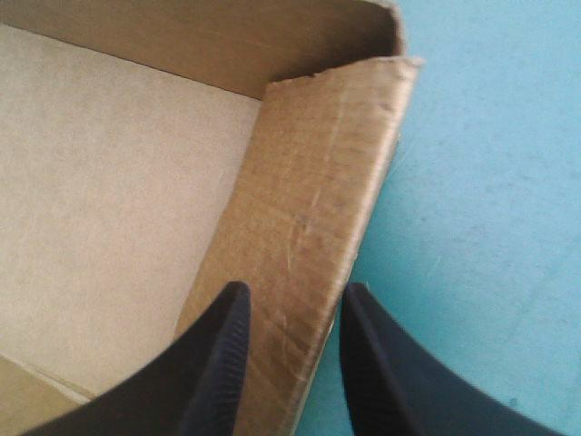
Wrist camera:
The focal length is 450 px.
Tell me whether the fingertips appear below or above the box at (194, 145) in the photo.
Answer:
below
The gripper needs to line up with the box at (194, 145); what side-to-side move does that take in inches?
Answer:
left by 2.0 in
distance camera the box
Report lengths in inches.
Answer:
approximately 8.9 in
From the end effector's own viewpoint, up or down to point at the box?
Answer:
up
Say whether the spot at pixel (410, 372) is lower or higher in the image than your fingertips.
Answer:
lower
